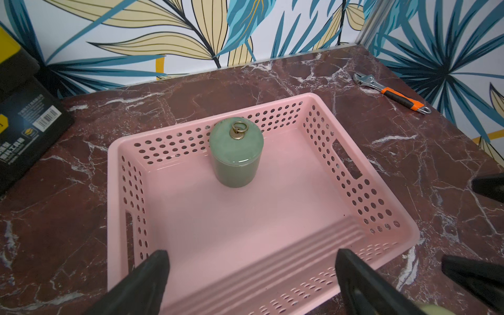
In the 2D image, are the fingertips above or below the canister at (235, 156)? below
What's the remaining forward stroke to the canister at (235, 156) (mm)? 153 millimetres
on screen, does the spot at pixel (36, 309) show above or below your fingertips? below
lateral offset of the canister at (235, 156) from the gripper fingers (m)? 0.021 metres to the left
